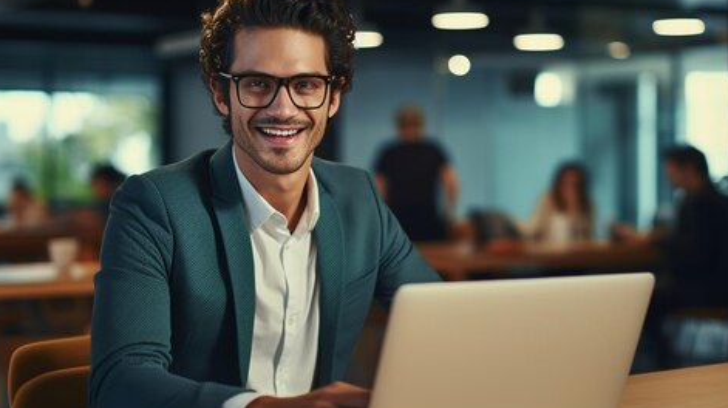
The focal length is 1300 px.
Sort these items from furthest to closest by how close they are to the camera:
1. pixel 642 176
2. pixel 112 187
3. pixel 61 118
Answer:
1. pixel 61 118
2. pixel 642 176
3. pixel 112 187

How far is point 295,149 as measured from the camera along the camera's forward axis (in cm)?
218

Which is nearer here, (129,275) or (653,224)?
(129,275)

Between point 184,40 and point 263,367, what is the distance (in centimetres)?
1413

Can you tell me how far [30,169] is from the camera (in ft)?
60.6

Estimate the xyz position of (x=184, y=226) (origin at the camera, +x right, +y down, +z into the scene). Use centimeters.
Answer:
(-29, 4, 211)

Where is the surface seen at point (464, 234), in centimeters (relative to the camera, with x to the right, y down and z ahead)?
(73, 22, 949)

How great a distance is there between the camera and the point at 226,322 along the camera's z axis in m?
2.13

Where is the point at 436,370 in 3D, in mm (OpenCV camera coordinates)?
(87, 199, 1554)

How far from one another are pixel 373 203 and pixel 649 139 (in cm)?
939

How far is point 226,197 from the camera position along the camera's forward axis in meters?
2.18

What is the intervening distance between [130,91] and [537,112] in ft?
28.8

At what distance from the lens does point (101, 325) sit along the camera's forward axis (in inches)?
76.3

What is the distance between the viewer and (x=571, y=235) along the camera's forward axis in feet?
24.7

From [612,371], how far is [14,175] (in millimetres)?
17436

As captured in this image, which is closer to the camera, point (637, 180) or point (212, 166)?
point (212, 166)

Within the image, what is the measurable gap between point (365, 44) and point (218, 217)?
9.83 metres

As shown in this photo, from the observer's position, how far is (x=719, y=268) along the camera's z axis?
7.26m

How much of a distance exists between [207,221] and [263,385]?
0.31 metres

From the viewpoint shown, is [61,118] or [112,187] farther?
[61,118]

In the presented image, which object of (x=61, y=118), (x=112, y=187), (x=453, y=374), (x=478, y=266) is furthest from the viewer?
(x=61, y=118)

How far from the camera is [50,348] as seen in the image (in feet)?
7.75

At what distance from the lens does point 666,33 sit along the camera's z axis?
1152cm
